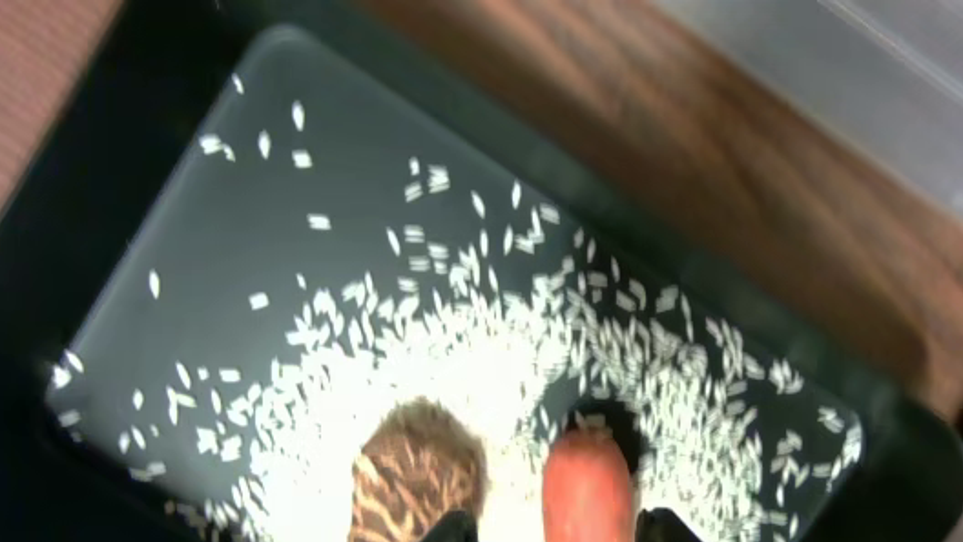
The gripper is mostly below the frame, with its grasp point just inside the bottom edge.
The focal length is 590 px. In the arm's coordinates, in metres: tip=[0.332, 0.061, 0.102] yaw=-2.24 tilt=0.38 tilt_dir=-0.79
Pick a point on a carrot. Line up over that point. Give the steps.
Carrot: at (588, 519)
Where the gripper would land: (540, 403)
Error right in the image ≈ 0.014 m
Error up in the image ≈ -0.029 m
Image right, in the arm's axes = (cos(yaw), sin(yaw)) = (cos(-2.24), sin(-2.24)) = (-0.620, -0.784)
Image up, in the arm's axes = (-sin(yaw), cos(yaw)) = (0.784, -0.620)
Move = error right · image right + error up · image up = 0.014 · (-0.620, -0.784) + (-0.029) · (0.784, -0.620) = (-0.031, 0.007) m
New position = tip + move = (0.332, 0.061) + (-0.031, 0.007) = (0.301, 0.068) m
Length of the move = √((-0.031)² + 0.007²) = 0.032 m
Already lined up (within 0.02 m)? 0.032 ≥ 0.02, so no
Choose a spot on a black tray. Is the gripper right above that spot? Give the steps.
Black tray: at (70, 535)
Where the gripper would land: (540, 403)
Error right in the image ≈ -0.148 m
Error up in the image ≈ -0.040 m
Image right, in the arm's axes = (cos(yaw), sin(yaw)) = (cos(-2.24), sin(-2.24)) = (-0.620, -0.784)
Image up, in the arm's axes = (-sin(yaw), cos(yaw)) = (0.784, -0.620)
Move = error right · image right + error up · image up = -0.148 · (-0.620, -0.784) + (-0.040) · (0.784, -0.620) = (0.060, 0.141) m
New position = tip + move = (0.332, 0.061) + (0.060, 0.141) = (0.392, 0.202) m
Length of the move = √(0.060² + 0.141²) = 0.153 m
Lined up (within 0.02 m)? 0.153 ≥ 0.02, so no
